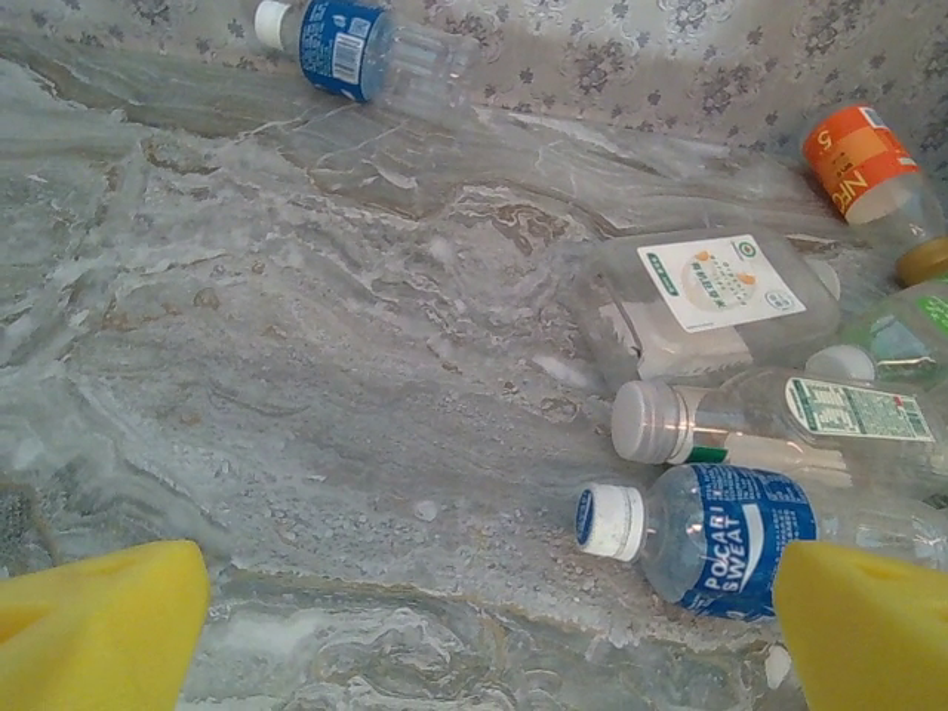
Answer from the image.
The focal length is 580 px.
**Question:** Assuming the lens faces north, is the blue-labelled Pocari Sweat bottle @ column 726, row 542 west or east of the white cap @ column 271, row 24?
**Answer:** east

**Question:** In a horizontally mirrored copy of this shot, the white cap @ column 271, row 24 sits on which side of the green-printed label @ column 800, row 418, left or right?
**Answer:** right

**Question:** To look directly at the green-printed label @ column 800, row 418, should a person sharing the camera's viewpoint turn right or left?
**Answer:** right

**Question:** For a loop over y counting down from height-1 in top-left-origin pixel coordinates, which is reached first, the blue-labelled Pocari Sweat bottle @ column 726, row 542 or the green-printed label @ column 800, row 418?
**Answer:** the blue-labelled Pocari Sweat bottle

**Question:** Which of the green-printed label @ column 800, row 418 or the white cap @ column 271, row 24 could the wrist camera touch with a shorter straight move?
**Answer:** the green-printed label

